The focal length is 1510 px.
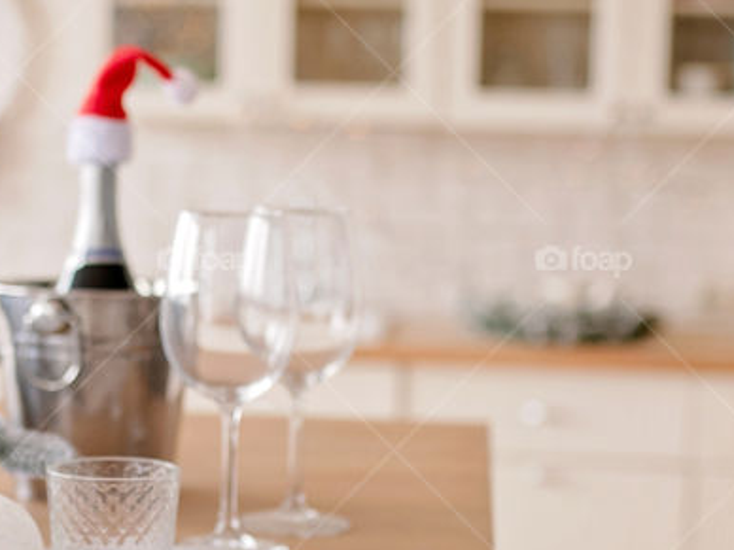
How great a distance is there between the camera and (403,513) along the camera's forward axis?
3.83 feet

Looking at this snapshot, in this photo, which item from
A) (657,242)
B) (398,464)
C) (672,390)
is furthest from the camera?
(657,242)

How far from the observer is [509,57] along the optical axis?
2997mm

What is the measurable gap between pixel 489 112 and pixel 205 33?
58 centimetres

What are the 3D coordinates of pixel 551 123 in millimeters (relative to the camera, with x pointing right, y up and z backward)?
(349, 290, -2977)

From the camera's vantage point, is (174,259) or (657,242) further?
(657,242)

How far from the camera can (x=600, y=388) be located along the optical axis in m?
2.77

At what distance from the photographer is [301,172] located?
3240 millimetres

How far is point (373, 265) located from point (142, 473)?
7.93 feet

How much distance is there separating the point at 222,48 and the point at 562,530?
1.12 meters

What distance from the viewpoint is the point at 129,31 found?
2992 millimetres

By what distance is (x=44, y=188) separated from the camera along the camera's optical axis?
3262 mm

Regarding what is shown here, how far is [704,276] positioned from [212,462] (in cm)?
206

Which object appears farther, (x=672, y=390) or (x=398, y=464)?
(x=672, y=390)

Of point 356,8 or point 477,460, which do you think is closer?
point 477,460

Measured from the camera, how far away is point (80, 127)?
117 cm

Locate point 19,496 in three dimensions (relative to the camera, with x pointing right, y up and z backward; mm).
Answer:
(-268, -172, -1146)

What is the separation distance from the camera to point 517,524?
278cm

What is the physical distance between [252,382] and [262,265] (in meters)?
0.09

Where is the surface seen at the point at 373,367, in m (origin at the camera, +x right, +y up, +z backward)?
(0.01, -0.17, -2.80)

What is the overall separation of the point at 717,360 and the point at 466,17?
0.80 meters

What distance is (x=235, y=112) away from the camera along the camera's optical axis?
295 centimetres

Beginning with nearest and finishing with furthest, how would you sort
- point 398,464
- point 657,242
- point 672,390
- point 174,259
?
point 174,259, point 398,464, point 672,390, point 657,242
